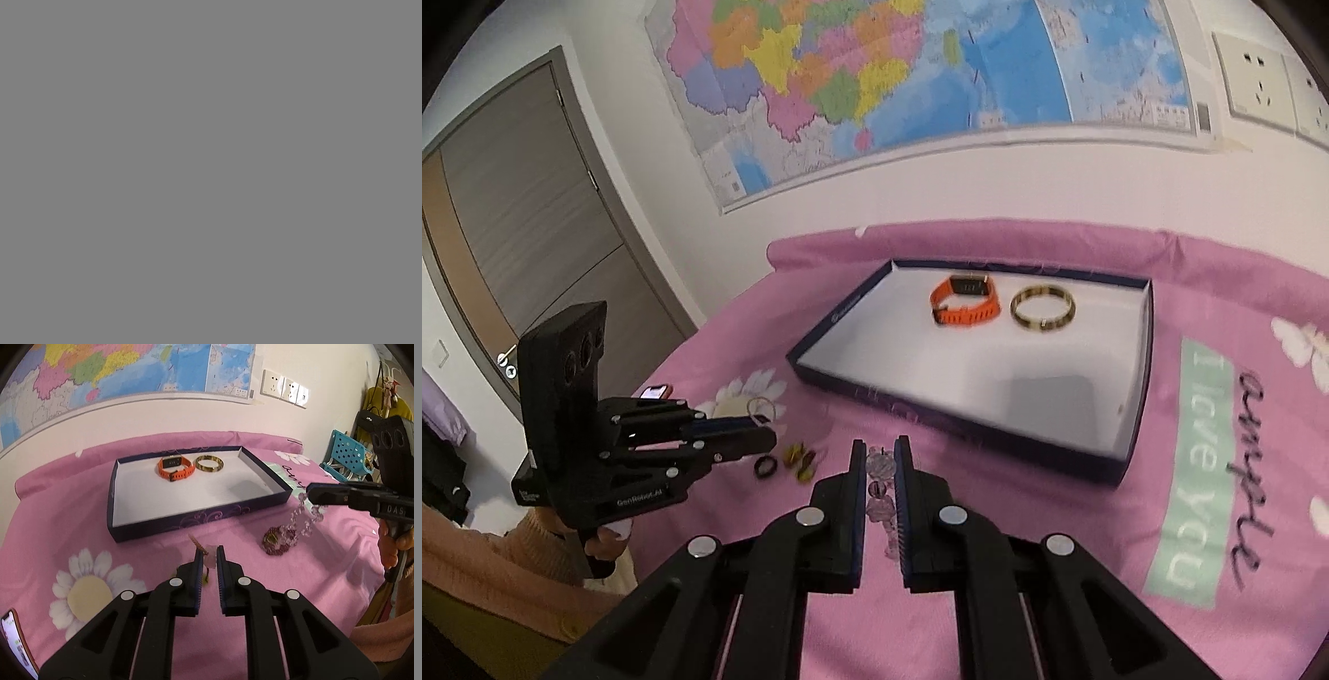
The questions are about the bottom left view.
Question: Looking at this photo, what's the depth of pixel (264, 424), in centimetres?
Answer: Pixel (264, 424) sits about 45.5 cm away.

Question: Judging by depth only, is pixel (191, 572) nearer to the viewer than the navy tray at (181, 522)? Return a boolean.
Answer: True

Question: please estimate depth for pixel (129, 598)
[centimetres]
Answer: Pixel (129, 598) sits about 6.2 cm away.

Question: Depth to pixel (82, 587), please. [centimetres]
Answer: I'd estimate 12.5 cm.

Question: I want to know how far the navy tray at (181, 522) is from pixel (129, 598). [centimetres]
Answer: It comes to 14.0 cm.

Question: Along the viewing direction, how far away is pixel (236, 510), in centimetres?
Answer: 22.8 cm or so.

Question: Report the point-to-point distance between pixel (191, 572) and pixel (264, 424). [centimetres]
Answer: That's roughly 53.0 cm.

